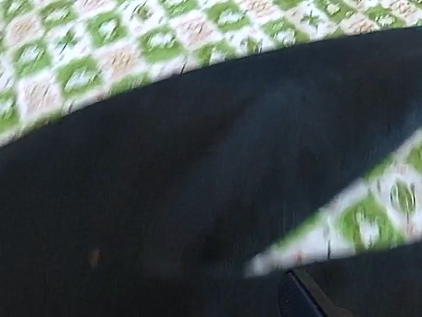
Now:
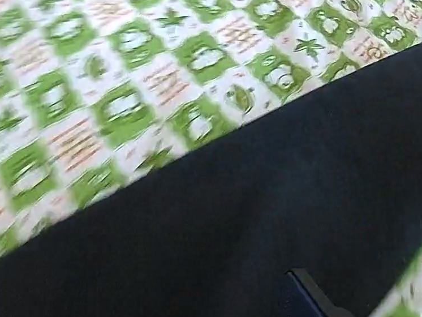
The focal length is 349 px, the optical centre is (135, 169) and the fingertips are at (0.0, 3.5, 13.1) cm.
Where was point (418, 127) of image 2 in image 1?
[391, 76]
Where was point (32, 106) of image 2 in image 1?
[90, 32]
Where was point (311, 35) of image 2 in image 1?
[316, 13]
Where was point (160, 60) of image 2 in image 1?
[193, 14]
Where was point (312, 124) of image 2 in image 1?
[302, 62]
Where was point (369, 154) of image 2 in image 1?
[347, 88]
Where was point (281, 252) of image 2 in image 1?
[268, 139]
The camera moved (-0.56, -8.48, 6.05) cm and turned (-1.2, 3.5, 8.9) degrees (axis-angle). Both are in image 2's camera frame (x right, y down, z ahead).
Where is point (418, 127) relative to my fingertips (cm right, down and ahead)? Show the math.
Same point in image 1: (391, 76)
Lens distortion: too large to triangulate
Depth ≈ 17.5 cm
Right of the camera ≈ 18.9 cm
Down from the camera ≈ -2.8 cm
Offset = (right, down, depth) − fingertips = (18.9, -2.8, 17.5) − (0.0, 3.5, 13.1) = (18.9, -6.3, 4.4) cm
Between the fingers? no
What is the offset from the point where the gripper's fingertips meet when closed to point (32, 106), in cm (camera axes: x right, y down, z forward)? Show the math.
Same point in image 1: (90, 32)
Lens distortion: too large to triangulate
Depth ≈ 26.4 cm
Right of the camera ≈ -8.1 cm
Down from the camera ≈ -5.0 cm
Offset = (right, down, depth) − fingertips = (-8.1, -5.0, 26.4) − (0.0, 3.5, 13.1) = (-8.1, -8.5, 13.3) cm
Between the fingers? no
